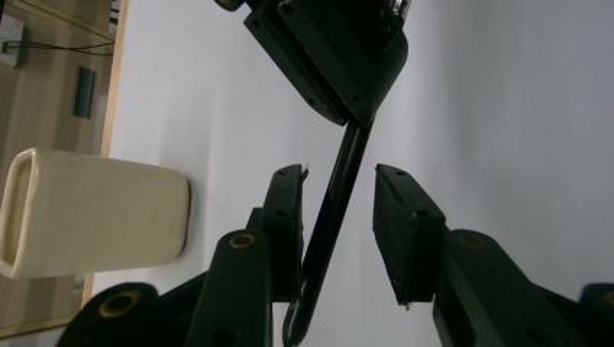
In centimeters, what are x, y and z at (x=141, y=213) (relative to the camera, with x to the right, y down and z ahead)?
(-12.3, 2.9, 23.2)

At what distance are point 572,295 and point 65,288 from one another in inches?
59.82

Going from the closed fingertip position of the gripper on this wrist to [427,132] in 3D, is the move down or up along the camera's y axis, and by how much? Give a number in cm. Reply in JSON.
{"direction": "up", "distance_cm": 2.8}

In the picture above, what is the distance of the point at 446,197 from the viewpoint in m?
0.144

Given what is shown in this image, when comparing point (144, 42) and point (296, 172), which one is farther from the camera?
point (144, 42)

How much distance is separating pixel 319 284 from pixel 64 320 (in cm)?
150.4

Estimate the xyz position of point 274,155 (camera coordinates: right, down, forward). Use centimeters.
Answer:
(-2.3, -1.2, 21.6)

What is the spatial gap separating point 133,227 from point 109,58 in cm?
150.7

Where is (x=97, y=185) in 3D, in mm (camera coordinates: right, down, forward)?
(-141, 8, 210)

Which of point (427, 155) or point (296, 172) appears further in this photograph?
point (427, 155)

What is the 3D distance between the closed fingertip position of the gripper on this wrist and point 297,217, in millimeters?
37

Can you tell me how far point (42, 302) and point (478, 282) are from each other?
1513 millimetres

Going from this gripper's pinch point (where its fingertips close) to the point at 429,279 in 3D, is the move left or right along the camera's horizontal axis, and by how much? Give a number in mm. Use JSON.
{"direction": "right", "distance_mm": 20}

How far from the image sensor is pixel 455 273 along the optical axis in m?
0.064

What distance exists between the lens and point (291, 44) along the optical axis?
0.081m

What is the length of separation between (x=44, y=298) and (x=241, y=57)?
1.366 meters

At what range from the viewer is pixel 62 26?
1.277 metres

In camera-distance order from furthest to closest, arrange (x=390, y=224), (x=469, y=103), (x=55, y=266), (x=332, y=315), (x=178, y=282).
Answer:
(x=178, y=282) → (x=55, y=266) → (x=332, y=315) → (x=469, y=103) → (x=390, y=224)

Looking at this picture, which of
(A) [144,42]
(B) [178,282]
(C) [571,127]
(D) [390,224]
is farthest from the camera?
(A) [144,42]

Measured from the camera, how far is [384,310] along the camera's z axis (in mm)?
155

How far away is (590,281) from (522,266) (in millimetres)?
20

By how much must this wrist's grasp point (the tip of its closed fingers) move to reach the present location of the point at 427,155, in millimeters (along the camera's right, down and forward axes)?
(49, -16, 39)

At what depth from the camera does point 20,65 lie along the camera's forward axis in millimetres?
1160

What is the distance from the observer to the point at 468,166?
0.460ft

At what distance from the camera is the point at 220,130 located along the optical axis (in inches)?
10.15

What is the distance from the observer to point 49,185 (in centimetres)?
19.1
